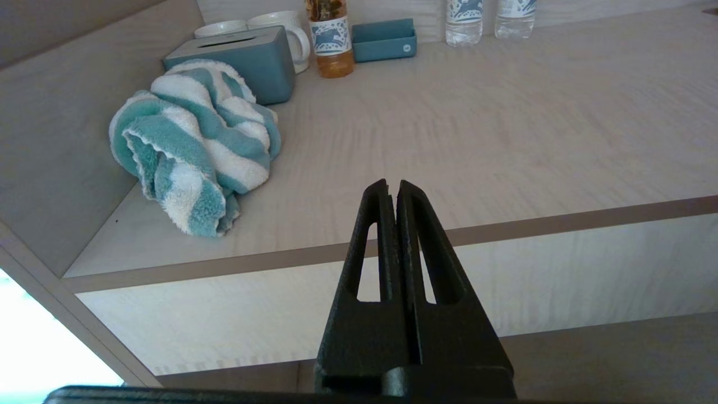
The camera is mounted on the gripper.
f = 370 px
### What's the depth to the spot at pixel (482, 224)? No need to be exact. Tell me briefly.
The depth of the spot at pixel (482, 224) is 294 millimeters.

### What's the depth to the spot at pixel (22, 106)? No need to be exact. Tell me briefly.
The depth of the spot at pixel (22, 106) is 295 millimeters.

### What's the depth to the spot at pixel (445, 198)? No need to be exact. Tell me briefly.
The depth of the spot at pixel (445, 198) is 325 millimeters.

### What's the depth to the spot at pixel (289, 216)? No need to be exact. Tell me briefly.
The depth of the spot at pixel (289, 216) is 334 millimeters.

### What's the depth to the spot at pixel (458, 214)? No need to be exact. Tell me briefly.
The depth of the spot at pixel (458, 214) is 306 millimeters.

### What's the depth to the spot at pixel (235, 249)? No need to be exact. Tell me briefly.
The depth of the spot at pixel (235, 249) is 309 millimeters.

